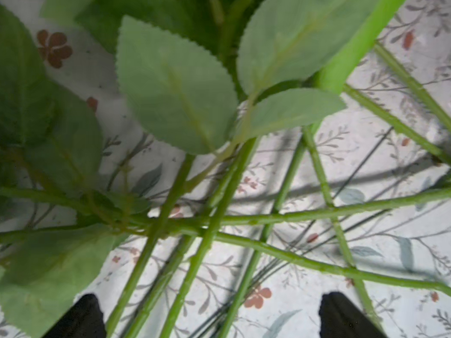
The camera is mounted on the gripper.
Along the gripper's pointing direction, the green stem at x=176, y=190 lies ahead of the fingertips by 3.6 cm.
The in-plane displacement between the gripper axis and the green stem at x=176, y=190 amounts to 1.3 cm to the left and 1.9 cm up.
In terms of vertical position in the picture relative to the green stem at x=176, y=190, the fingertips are further down.
